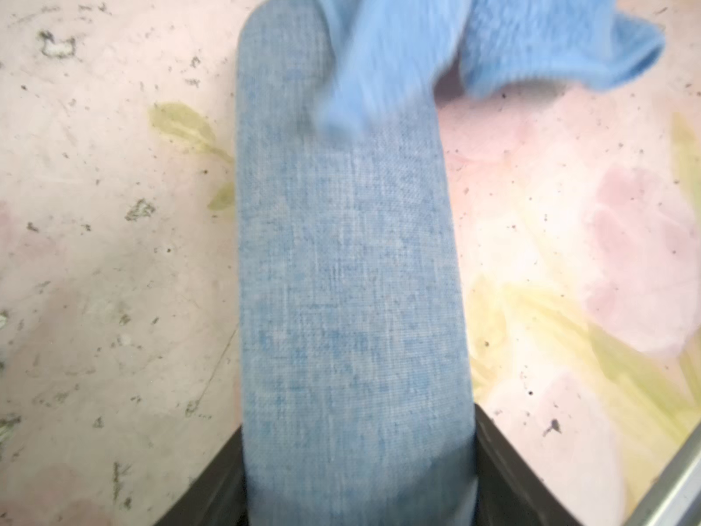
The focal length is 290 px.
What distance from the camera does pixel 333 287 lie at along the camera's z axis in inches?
2.82

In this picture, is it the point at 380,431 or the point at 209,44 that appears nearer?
the point at 380,431

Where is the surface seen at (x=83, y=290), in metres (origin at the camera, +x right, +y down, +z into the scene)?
(-0.090, 0.009, 0.105)

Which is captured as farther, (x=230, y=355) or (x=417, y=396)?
(x=230, y=355)

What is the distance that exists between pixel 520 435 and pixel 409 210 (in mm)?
97

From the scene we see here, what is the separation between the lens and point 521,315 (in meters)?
0.116

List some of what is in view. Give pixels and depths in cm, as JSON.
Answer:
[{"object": "single blue eyeglass case", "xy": [347, 273], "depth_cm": 7.2}]

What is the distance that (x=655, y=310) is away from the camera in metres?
0.120

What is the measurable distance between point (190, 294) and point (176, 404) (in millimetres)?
35

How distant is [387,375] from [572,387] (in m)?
0.094

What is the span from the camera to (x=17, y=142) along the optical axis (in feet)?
0.354

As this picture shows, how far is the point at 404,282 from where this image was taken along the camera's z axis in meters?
0.075

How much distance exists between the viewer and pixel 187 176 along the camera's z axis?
0.111 m

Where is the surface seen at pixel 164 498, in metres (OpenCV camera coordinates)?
(-0.061, 0.072, 0.101)

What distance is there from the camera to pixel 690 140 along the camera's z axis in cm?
12.9

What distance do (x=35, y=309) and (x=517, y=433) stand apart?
0.175 m

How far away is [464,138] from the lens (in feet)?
0.395
